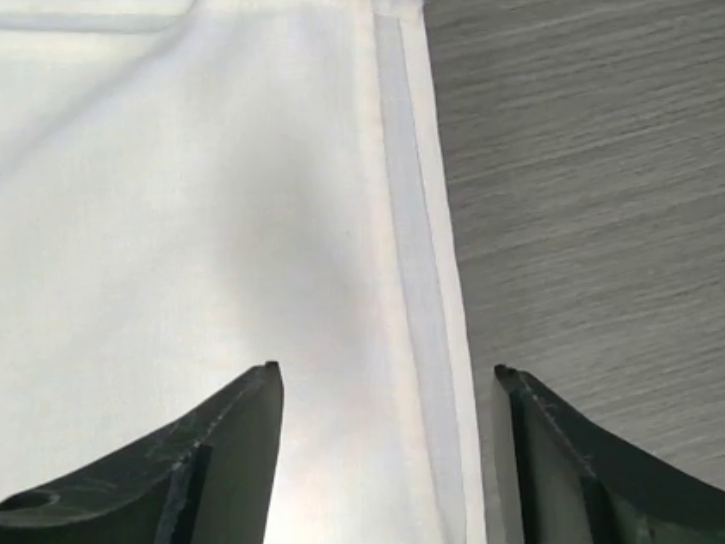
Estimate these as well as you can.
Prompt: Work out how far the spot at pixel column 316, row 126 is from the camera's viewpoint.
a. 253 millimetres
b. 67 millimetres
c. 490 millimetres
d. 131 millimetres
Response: a. 253 millimetres

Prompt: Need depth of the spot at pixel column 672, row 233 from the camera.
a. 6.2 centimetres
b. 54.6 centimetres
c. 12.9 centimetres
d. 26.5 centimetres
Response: d. 26.5 centimetres

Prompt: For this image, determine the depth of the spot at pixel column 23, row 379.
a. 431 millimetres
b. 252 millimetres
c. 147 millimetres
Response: b. 252 millimetres

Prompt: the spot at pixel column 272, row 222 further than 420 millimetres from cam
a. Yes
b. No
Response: b. No

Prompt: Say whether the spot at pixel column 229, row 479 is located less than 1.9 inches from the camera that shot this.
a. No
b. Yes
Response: a. No

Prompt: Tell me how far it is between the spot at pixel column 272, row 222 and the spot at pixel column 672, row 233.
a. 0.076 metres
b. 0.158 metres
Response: b. 0.158 metres

